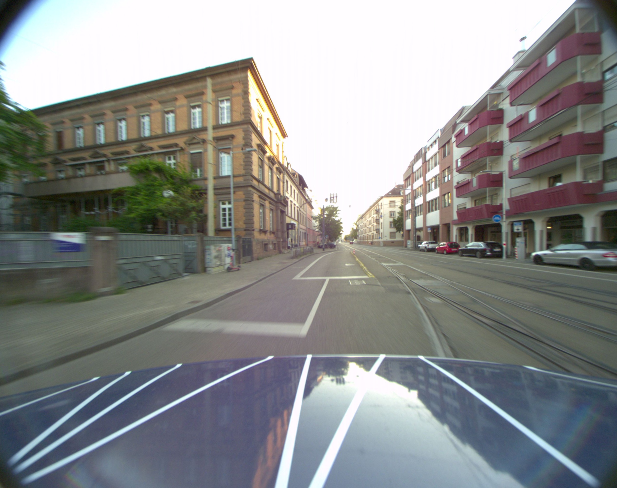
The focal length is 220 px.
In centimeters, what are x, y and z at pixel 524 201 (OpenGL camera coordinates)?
(1539, 323, -1554)

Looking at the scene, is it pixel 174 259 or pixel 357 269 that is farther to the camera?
pixel 357 269

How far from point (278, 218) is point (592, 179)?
22862 mm

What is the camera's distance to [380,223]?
72.5 meters

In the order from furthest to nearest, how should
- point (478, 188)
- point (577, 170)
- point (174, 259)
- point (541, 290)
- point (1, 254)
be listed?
point (478, 188) > point (577, 170) > point (174, 259) > point (541, 290) > point (1, 254)

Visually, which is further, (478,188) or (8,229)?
(8,229)

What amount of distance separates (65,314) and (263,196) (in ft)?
52.7

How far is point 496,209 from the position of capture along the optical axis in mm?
19161

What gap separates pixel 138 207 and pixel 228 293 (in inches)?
460

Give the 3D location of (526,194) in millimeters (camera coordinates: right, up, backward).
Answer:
(15206, 3637, -15164)

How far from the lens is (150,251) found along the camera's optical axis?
770cm

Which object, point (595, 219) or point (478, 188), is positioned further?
point (478, 188)

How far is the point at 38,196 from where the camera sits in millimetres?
18709

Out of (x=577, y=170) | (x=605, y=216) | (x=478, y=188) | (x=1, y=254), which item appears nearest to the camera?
(x=1, y=254)

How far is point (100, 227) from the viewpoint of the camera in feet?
53.7

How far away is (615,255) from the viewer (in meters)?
9.76

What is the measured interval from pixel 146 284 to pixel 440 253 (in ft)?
89.9

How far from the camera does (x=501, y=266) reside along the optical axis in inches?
501

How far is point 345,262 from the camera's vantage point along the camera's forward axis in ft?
57.5

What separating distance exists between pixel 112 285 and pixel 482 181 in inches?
1028

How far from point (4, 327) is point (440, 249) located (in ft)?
102

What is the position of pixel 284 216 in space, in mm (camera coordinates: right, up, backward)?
(-3137, 3776, -26969)

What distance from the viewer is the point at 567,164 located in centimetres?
1383
